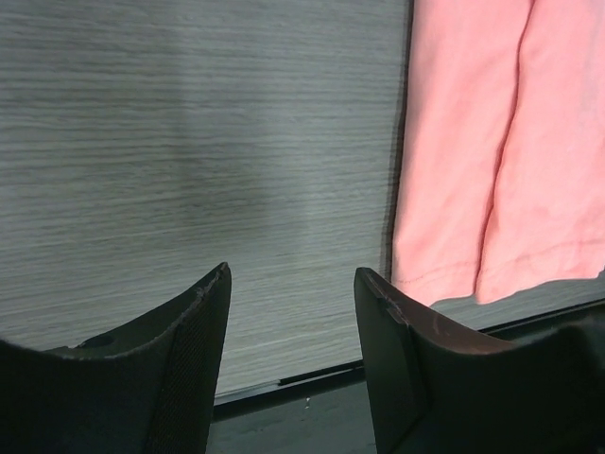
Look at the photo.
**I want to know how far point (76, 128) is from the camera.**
Roughly 6 inches.

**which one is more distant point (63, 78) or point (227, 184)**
I think point (227, 184).

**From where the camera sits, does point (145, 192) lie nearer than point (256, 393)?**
Yes.

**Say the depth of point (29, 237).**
6 inches, roughly.

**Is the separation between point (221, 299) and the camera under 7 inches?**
Yes.

